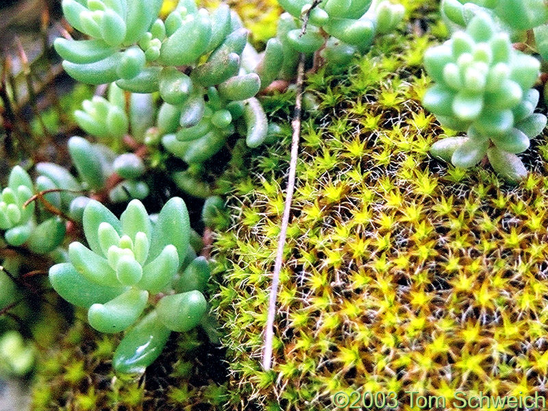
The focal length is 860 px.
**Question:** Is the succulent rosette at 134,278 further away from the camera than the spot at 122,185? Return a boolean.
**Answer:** false

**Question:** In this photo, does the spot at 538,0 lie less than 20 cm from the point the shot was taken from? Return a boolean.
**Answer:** true

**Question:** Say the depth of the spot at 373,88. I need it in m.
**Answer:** 0.132 m

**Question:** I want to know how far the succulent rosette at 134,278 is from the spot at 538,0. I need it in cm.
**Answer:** 6.5 cm

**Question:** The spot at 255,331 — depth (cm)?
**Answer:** 12.0 cm

